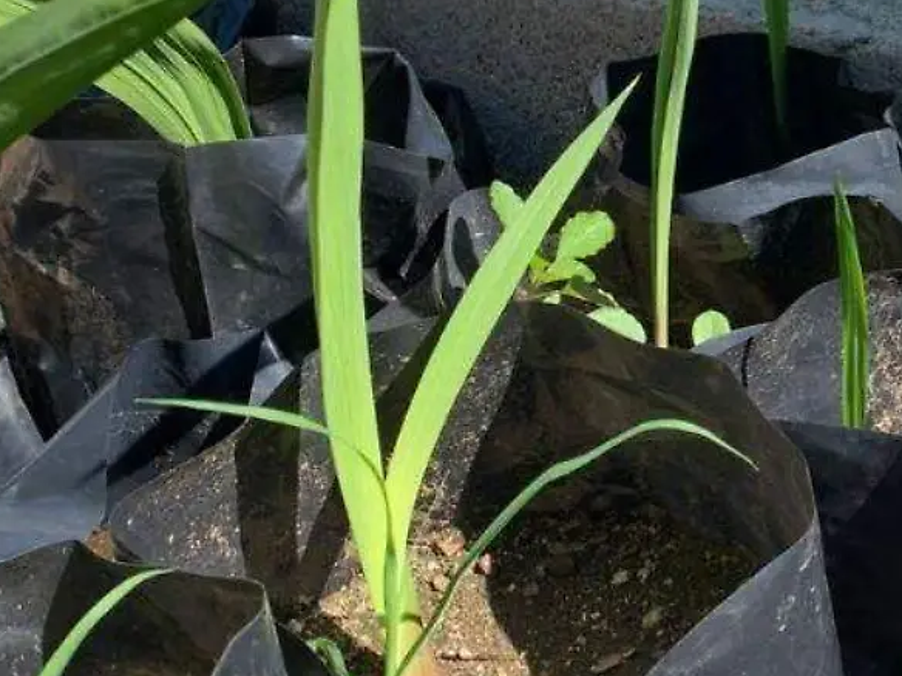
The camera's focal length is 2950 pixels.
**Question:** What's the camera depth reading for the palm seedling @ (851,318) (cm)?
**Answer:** The image puts the palm seedling @ (851,318) at a depth of 82.6 centimeters.

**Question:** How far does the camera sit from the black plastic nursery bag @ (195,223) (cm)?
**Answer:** The black plastic nursery bag @ (195,223) sits 101.5 centimeters from the camera.

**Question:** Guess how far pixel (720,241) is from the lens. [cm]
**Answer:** Pixel (720,241) sits 99.4 centimeters from the camera.

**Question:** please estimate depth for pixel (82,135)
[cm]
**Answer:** In camera coordinates, pixel (82,135) has a depth of 109.2 centimeters.

